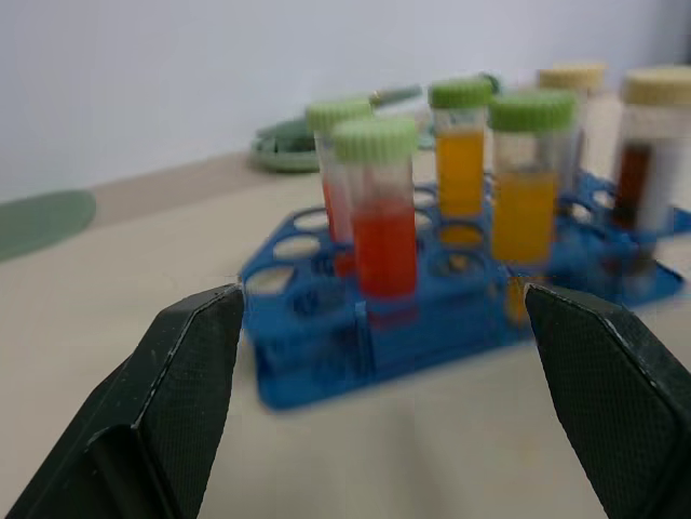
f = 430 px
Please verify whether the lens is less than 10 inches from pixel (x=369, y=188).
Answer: Yes
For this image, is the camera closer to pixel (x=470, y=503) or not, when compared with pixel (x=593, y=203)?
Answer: Yes
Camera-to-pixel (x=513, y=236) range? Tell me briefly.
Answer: The picture puts pixel (x=513, y=236) at a depth of 7.7 inches.
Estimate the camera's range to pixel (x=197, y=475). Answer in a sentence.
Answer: Relative to the camera, pixel (x=197, y=475) sits at a depth of 2.8 inches.
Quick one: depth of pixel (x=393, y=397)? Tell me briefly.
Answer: Pixel (x=393, y=397) sits 7.5 inches from the camera.
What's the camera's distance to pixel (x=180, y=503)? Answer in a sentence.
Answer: From the viewpoint of this photo, pixel (x=180, y=503) is 2.6 inches away.
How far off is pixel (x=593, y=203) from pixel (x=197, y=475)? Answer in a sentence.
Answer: A string stretched from pixel (x=197, y=475) to pixel (x=593, y=203) would measure 9.9 inches.
